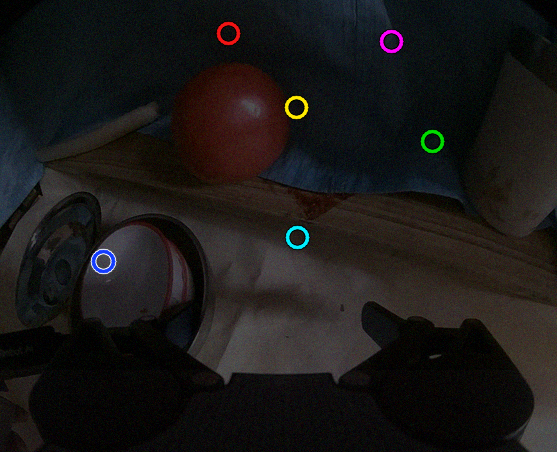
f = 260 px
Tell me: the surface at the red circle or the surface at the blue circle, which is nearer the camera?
surface at the red circle
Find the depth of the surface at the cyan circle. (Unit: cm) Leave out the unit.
18.7
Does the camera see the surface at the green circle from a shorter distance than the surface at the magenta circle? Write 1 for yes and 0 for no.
0
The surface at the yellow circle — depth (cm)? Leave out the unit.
14.7
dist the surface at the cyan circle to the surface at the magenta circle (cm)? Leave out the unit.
14.7
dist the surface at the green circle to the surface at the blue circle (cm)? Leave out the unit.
22.1
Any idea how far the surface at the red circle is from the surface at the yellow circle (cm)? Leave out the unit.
6.5
